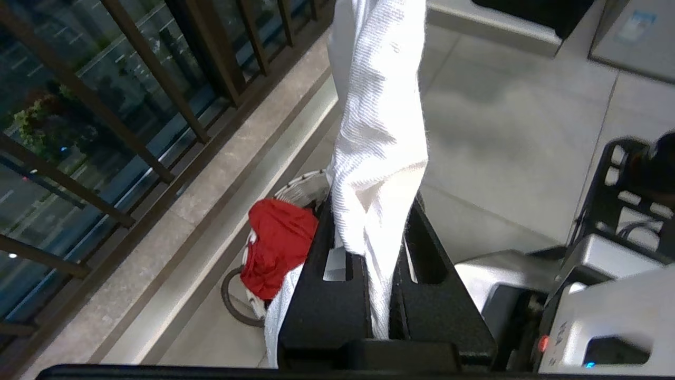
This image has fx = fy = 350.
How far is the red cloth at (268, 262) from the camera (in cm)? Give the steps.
True span ~ 19.9 cm
Opposite edges: (258, 296), (288, 203)
Span in pixels = sqrt((288 - 258)**2 + (296 - 203)**2) = 98 px
Distance from the camera = focal length * true span / span in pixels = 350 * 19.9 / 98 = 71.1 cm
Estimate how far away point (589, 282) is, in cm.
51.3
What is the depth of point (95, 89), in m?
0.618
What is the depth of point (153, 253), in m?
0.794
